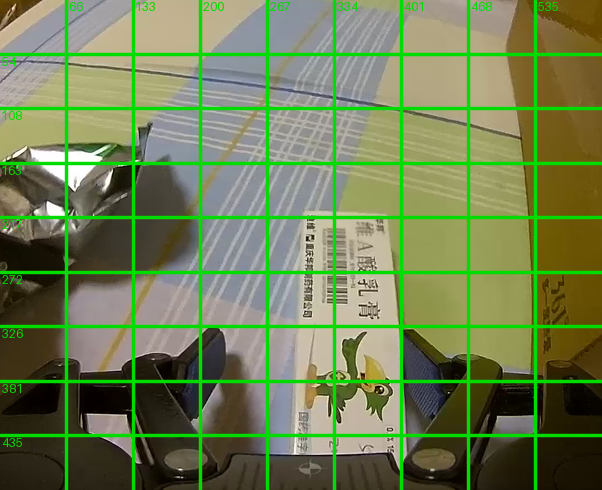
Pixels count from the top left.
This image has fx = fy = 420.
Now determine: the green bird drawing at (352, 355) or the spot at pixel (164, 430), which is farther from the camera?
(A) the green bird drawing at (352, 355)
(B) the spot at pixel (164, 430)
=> A
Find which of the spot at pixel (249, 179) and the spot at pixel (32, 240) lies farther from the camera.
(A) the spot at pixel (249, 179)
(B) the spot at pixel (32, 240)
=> A
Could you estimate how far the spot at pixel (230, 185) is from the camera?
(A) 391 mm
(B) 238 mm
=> B
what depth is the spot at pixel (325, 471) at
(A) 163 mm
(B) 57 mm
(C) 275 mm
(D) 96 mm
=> B
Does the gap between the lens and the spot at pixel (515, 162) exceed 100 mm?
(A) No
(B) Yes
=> B
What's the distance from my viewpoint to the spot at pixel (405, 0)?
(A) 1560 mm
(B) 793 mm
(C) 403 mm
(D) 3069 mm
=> C
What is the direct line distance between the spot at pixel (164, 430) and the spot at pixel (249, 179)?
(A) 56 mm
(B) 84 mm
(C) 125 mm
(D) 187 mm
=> D
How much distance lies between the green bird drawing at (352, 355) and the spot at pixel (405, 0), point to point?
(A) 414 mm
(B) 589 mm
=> A
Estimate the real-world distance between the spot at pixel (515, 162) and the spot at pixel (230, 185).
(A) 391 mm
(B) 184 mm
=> B
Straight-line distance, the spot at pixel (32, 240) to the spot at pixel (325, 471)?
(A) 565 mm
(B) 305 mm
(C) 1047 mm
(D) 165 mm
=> D
